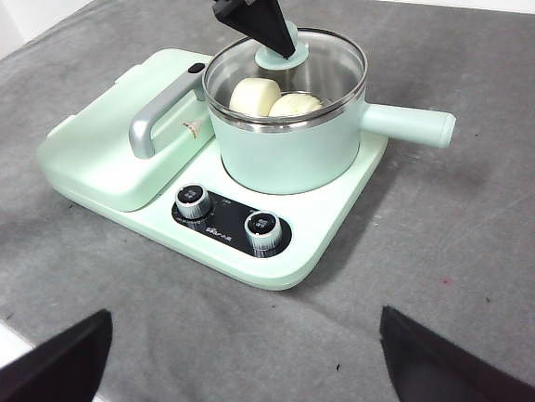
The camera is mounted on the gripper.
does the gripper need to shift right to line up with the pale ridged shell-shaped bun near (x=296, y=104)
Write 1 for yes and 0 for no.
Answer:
1
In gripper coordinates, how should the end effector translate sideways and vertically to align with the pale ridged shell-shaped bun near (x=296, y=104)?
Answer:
right: 5.0 cm, then up: 3.0 cm
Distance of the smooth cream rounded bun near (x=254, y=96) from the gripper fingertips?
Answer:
34.0 cm
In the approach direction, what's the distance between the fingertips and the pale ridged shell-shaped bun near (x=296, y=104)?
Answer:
32.2 cm
